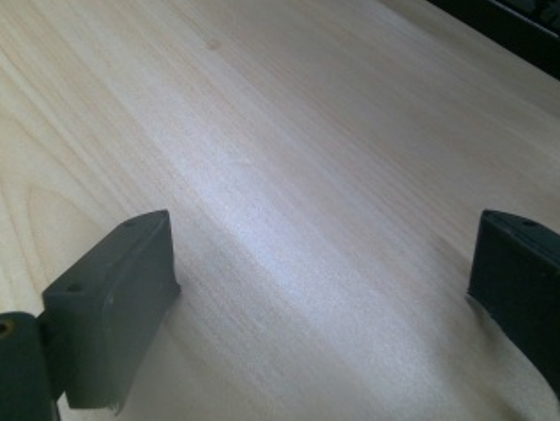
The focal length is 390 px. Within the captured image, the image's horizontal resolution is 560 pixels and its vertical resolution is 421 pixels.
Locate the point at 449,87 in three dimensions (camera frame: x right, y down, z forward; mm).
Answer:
(61, -44, 135)

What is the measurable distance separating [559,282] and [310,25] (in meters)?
0.130

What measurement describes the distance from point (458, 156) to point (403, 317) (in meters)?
0.056

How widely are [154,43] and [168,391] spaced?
12.6 cm

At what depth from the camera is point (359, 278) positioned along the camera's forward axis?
10.4 centimetres

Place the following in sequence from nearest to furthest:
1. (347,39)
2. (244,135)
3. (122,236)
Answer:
(122,236)
(244,135)
(347,39)

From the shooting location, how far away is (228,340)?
0.097m

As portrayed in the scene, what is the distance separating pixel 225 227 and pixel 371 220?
43 millimetres

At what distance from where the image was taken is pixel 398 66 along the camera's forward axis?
14.1 cm

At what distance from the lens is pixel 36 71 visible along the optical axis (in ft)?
0.479

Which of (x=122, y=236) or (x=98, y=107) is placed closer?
(x=122, y=236)

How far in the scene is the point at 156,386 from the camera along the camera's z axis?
0.304 ft

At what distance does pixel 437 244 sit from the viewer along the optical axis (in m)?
0.107

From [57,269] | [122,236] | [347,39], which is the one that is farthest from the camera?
[347,39]

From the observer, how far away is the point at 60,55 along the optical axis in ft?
0.492

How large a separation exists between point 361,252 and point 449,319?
2.8cm

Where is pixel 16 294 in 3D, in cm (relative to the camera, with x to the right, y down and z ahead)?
(-7.1, 2.3, 10.5)

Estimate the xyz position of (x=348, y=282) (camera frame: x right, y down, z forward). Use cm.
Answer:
(1.9, 1.9, 10.3)

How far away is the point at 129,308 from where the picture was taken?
7.0 centimetres

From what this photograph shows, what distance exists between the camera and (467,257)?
10.5 cm

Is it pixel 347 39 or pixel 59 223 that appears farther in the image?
pixel 347 39

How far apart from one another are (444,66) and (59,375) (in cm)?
14.8

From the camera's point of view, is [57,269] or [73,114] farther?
[73,114]
